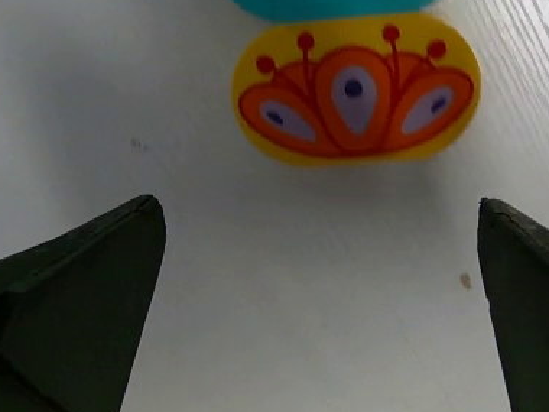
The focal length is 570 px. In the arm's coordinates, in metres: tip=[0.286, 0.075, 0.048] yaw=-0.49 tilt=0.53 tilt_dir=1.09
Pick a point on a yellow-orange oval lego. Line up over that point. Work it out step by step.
Yellow-orange oval lego: pixel (354, 96)
Spot straight below the gripper: (324, 158)
Gap right in the image: about 0.009 m
Gap up in the image: about 0.028 m
Image right, in the arm's axes = (cos(yaw), sin(yaw)) = (cos(-0.49), sin(-0.49)) = (0.882, -0.471)
Image up, in the arm's axes = (-sin(yaw), cos(yaw)) = (0.471, 0.882)
Move = gap right * image right + gap up * image up = 0.009 * (0.882, -0.471) + 0.028 * (0.471, 0.882) = (0.021, 0.020) m
Target = tip + move = (0.286, 0.075) + (0.021, 0.020) = (0.307, 0.095) m
Length of the move = sqrt(0.021^2 + 0.020^2) = 0.029 m
Lined up before moving (within 0.02 m)? 0.029 >= 0.02, so no
